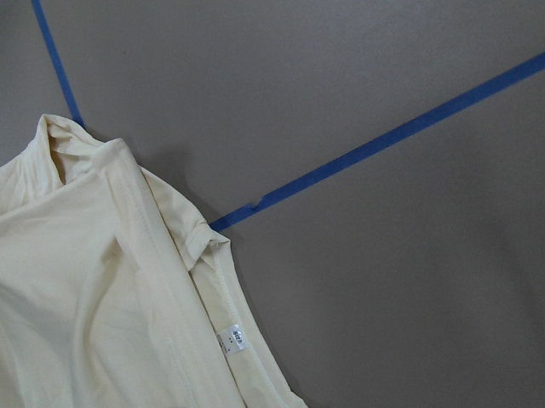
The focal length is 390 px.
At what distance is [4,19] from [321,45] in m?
0.359

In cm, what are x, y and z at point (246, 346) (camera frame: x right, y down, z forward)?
(-2.2, 11.5, 31.6)

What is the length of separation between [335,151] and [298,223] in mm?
62

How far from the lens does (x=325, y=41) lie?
0.979 ft

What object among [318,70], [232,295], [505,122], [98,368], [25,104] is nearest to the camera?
[505,122]

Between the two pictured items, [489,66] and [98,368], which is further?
[98,368]

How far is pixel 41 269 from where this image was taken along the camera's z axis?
39.1 cm

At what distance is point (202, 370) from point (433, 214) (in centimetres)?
21.7

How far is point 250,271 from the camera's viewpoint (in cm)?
31.8

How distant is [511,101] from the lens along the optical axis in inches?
10.33

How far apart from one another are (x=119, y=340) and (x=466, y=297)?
0.287 metres

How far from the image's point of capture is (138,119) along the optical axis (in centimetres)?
35.9

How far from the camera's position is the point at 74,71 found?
0.388m

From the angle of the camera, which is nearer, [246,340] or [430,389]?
[430,389]

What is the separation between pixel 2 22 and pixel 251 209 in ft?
1.180

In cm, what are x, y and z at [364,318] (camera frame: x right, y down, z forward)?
(6.7, 8.4, 28.7)

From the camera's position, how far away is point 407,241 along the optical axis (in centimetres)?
27.9

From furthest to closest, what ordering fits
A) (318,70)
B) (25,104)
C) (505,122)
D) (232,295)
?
(25,104), (232,295), (318,70), (505,122)

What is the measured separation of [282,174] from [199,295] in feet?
0.407

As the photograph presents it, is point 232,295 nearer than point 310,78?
No

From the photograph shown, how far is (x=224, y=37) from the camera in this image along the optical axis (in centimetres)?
33.3

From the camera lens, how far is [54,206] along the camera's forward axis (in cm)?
38.8

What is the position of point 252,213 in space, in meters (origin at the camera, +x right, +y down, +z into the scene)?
(-0.017, 0.009, 0.318)
